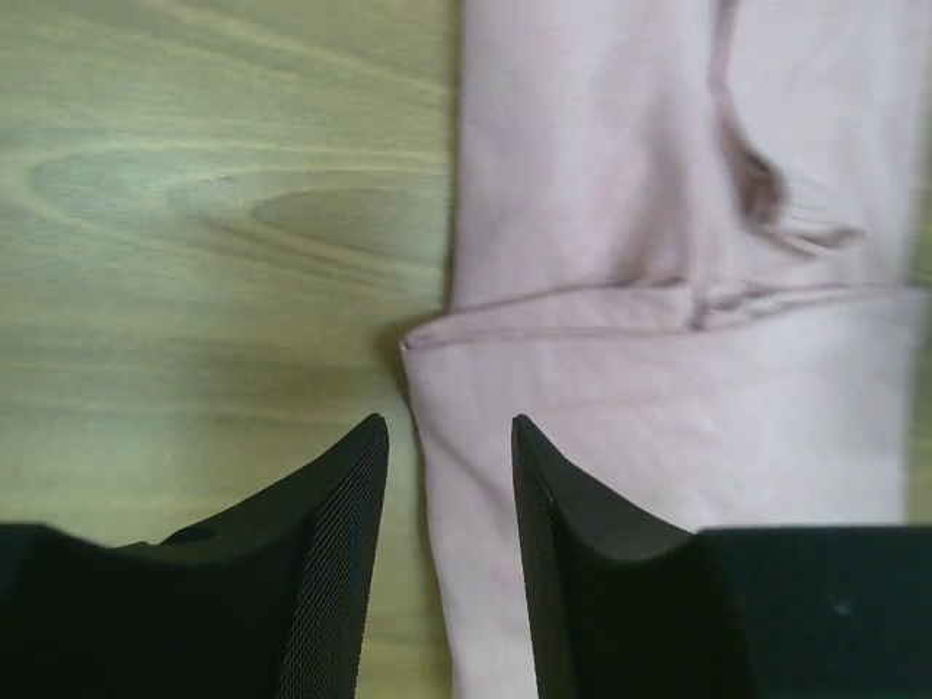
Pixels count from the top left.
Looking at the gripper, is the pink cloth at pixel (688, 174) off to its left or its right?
Right

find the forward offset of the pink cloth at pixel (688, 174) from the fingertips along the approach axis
10.7 centimeters

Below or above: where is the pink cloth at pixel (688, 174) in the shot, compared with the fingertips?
Above

